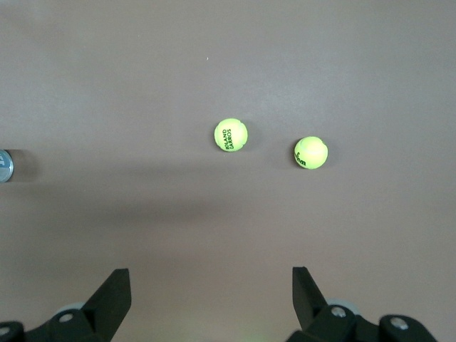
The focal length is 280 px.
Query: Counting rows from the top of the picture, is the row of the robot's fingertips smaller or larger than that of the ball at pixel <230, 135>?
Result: Larger
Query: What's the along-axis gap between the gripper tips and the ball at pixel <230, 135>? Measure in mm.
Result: 398mm
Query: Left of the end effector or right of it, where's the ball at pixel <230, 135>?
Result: Right
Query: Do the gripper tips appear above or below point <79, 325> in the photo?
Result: Above
